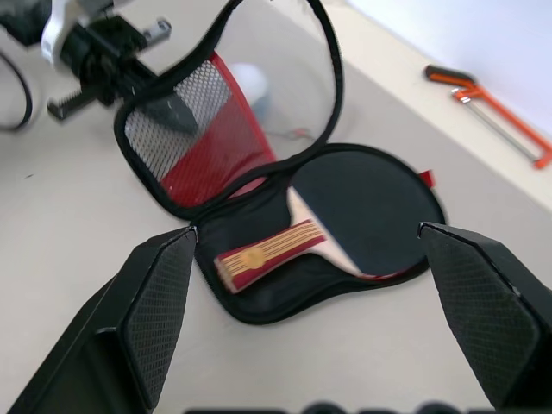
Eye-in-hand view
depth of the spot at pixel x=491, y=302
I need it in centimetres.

About 7.1 centimetres.

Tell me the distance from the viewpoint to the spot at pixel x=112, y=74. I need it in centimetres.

It's roughly 28.1 centimetres from the lens.

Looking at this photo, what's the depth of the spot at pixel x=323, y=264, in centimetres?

Roughly 30.2 centimetres.

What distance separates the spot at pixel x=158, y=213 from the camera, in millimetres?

I'd estimate 298 millimetres.

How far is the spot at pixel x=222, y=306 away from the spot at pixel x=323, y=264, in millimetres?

Estimated: 95 millimetres.

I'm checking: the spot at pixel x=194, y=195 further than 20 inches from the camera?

no

